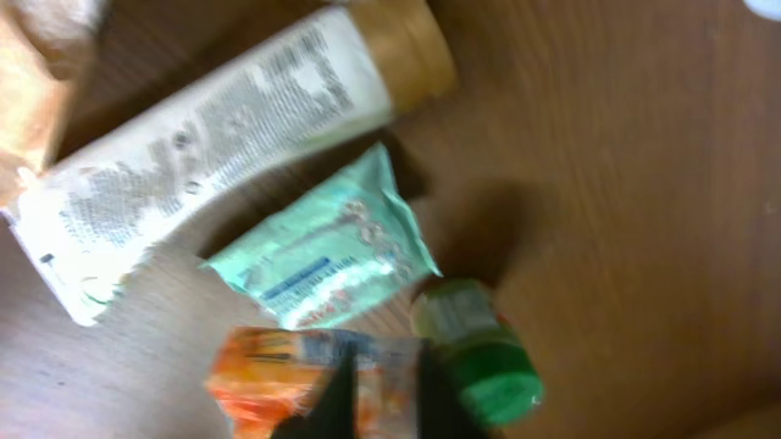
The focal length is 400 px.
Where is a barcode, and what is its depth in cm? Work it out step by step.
Pixel: (308, 46)
Edge pixels: (267, 73), (323, 36)
Size in the image = sqrt((323 - 267)**2 + (73 - 36)**2) = 67 px
Actual size ~ 2.5 cm
Distance = focal length * actual size / size in the image = 400 * 2.5 / 67 = 14.9 cm
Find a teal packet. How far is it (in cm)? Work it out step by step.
Pixel: (332, 255)
Edge pixels: (263, 307), (409, 208)
Size in the image = sqrt((409 - 263)**2 + (307 - 208)**2) = 176 px
Actual size ~ 9.9 cm
Distance = focal length * actual size / size in the image = 400 * 9.9 / 176 = 22.5 cm
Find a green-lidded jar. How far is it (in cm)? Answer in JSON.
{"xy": [457, 318], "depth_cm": 26.1}
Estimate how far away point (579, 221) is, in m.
0.288
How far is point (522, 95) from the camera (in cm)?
21.8
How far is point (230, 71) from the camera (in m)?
0.157
